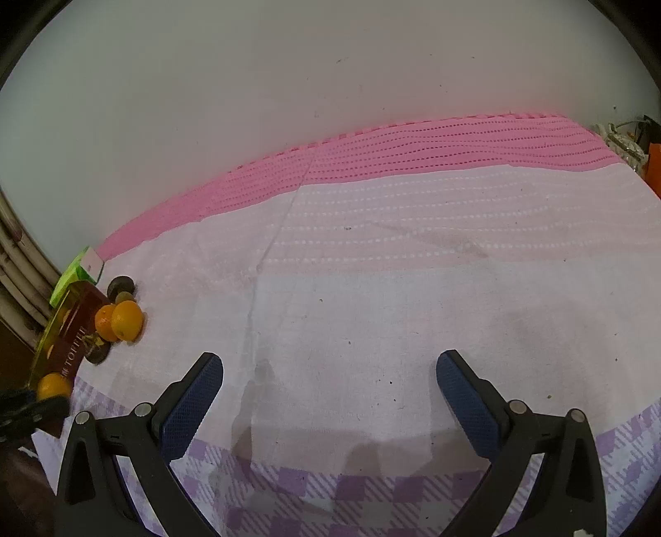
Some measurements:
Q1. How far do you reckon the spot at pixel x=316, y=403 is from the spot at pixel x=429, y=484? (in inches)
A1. Approx. 2.7 in

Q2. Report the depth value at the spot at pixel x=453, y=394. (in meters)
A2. Approx. 0.087 m

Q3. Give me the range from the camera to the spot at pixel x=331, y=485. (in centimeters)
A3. Approx. 8.6 cm

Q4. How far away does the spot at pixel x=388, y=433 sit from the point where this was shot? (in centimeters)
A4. Approx. 9.6 cm

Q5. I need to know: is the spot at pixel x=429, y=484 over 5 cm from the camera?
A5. Yes

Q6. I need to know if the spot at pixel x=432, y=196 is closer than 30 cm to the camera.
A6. Yes

